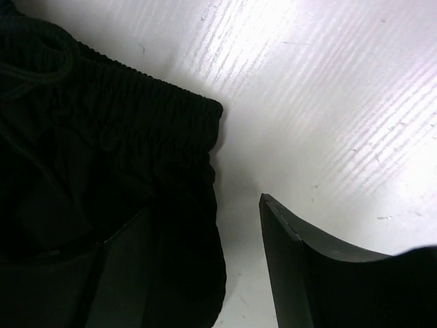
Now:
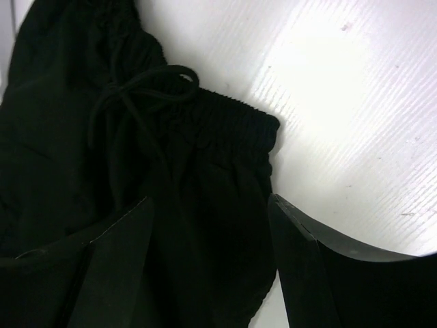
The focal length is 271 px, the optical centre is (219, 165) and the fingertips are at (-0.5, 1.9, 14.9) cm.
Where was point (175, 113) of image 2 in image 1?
[55, 100]
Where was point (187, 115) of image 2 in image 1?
[74, 104]
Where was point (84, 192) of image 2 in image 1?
out of view
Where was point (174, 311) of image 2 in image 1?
out of view
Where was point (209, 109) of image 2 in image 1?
[109, 96]
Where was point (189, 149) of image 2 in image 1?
[89, 153]
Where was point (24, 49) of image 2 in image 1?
out of view
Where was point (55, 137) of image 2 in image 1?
out of view
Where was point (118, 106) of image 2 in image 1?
out of view
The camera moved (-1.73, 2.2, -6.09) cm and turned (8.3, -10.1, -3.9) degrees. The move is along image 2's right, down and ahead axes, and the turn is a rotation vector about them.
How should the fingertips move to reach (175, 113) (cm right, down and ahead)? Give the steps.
In image 1: (55, 100)
Lens distortion: small
With the camera's turn undone = (55, 100) rotated by (-8.3, 10.1, 3.9) degrees = (121, 136)
Parallax in x = 121 − 175 = -54 px
Pixels from centre = 121 − 219 = -98 px
Depth = (focal length × move right − pixels from centre × move ahead) / parallax = (271 × (-1.73) − (-98) × (-6.09)) / (-54) = (-468.83 − 596.82) / (-54) = -1065.65 / (-54) = 19.7 cm
Right of the camera = (x − centre x) × depth / focal length = (175 − 219) × 19.7 / 271 = -3.2 cm
Down from the camera = (y − centre y) × depth / focal length = (113 − 165) × 19.7 / 271 = -3.8 cm
From the fingertips = (right, down, depth) − fingertips = (-3.2, -3.8, 19.7) − (-0.5, 1.9, 14.9) = (-2.7, -5.7, 4.8) cm
Between the fingers? no
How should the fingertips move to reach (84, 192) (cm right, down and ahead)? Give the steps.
In image 1: out of view, so can't triangulate
Depth by eye ≈ 24.5 cm
Right of the camera ≈ -12.4 cm
Down from the camera ≈ 2.4 cm
From the fingertips = (right, down, depth) − fingertips = (-12.4, 2.4, 24.5) − (-0.5, 1.9, 14.9) = (-11.9, 0.5, 9.6) cm
Between the fingers? no
